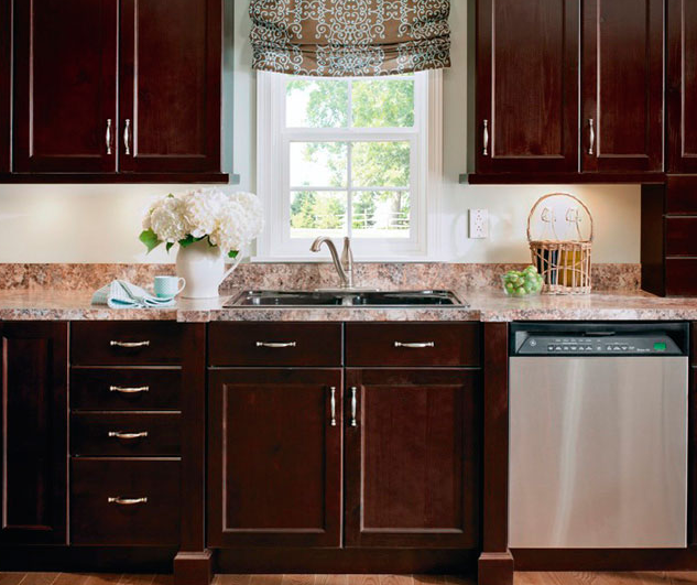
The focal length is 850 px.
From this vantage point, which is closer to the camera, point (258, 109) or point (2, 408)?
point (2, 408)

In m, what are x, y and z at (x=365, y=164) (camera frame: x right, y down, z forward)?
(0.07, -0.53, 3.52)

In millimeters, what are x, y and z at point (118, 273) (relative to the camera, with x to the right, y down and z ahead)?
(-945, -77, 3466)

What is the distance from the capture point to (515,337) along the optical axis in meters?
2.78

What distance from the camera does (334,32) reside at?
11.0 ft

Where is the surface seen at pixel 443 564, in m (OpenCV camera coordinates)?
(0.32, 0.93, 2.90)

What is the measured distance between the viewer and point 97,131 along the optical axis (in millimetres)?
3081

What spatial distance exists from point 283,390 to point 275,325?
0.22 meters

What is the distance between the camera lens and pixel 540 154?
309 cm

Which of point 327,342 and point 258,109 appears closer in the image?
point 327,342

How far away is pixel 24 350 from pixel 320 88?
158 centimetres

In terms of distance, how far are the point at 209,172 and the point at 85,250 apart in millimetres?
750

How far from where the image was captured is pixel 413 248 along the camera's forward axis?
138 inches

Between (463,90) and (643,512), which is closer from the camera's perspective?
(643,512)

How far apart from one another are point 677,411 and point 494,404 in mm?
602

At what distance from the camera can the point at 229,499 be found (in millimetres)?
2818

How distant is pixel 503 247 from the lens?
3.49 m

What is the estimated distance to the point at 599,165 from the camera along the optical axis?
3.09m

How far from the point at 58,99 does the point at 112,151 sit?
27 centimetres

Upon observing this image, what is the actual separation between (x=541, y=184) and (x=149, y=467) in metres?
1.78

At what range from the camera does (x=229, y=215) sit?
2.90 metres
